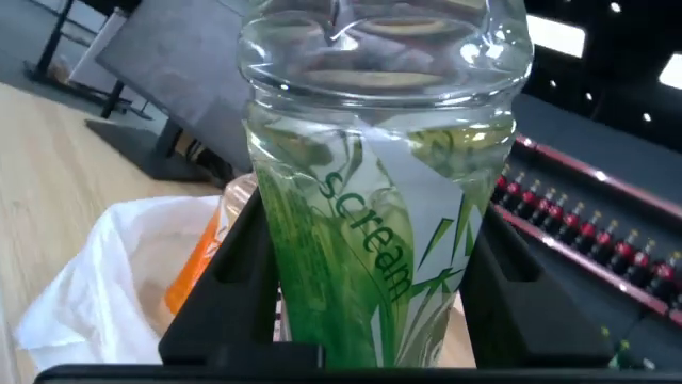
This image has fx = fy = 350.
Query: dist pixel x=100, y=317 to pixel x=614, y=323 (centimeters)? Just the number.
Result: 218.3
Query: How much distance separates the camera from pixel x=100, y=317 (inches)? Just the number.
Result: 11.8
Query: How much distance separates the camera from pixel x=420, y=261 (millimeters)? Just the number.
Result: 84
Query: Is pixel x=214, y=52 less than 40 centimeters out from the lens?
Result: no
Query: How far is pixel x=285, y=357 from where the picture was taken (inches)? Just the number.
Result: 2.4
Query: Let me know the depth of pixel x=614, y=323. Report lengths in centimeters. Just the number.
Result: 172.3
